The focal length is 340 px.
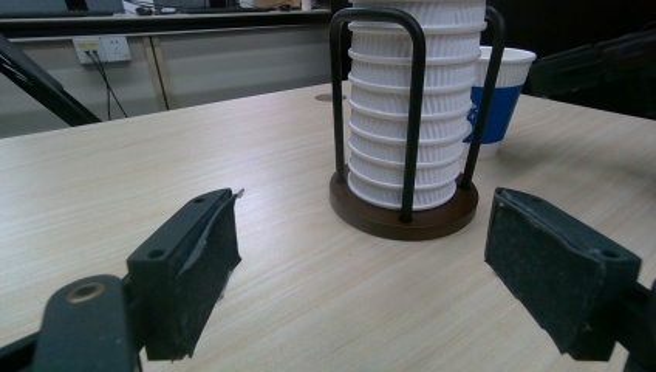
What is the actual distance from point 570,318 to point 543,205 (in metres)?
0.03

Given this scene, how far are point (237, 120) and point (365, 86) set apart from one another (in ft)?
0.90

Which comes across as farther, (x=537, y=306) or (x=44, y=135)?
(x=44, y=135)

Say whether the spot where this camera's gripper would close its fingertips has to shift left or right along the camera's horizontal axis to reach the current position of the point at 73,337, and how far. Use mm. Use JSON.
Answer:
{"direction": "left", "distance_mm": 48}

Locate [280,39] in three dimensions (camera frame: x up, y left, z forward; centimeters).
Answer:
(73.0, 23.8, 166.7)

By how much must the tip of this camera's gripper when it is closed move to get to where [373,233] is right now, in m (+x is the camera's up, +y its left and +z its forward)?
(-0.022, -0.019, 0.100)

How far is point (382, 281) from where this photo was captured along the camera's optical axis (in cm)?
18.1

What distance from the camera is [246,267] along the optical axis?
19.2 cm

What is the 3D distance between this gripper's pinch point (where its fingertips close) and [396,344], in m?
0.07

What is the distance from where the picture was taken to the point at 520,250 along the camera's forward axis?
79 millimetres

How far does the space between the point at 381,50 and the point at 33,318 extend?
0.22 metres

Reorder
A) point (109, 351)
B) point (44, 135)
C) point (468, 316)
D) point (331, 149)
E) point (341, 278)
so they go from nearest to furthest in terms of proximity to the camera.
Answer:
point (109, 351) → point (468, 316) → point (341, 278) → point (331, 149) → point (44, 135)

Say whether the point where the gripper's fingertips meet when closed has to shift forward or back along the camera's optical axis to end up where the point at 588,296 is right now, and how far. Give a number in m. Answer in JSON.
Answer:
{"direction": "back", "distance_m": 0.052}

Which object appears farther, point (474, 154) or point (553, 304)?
point (474, 154)

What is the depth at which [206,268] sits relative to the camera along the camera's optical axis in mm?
78

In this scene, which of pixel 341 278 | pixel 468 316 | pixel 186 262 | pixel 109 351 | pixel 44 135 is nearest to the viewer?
pixel 109 351

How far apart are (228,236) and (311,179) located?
0.637ft

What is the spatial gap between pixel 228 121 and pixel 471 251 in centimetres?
32.8

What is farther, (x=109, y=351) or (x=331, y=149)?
(x=331, y=149)

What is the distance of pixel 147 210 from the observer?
245 mm

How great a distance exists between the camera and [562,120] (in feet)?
1.35

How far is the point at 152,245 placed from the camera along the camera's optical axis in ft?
0.22

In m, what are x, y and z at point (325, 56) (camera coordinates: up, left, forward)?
(0.716, 0.016, 1.853)

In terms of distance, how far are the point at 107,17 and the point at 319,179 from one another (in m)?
1.35

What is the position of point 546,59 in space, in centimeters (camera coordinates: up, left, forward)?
(8.9, -15.4, 23.5)

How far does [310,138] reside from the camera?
14.45 inches

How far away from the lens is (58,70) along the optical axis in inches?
48.13
